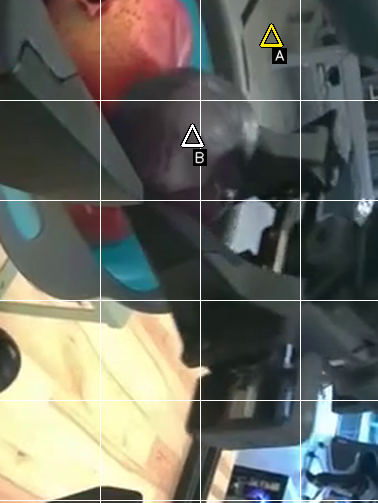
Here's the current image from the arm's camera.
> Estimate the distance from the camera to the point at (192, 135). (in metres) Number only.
0.208
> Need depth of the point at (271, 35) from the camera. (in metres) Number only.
3.833
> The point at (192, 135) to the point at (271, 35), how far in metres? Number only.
3.959
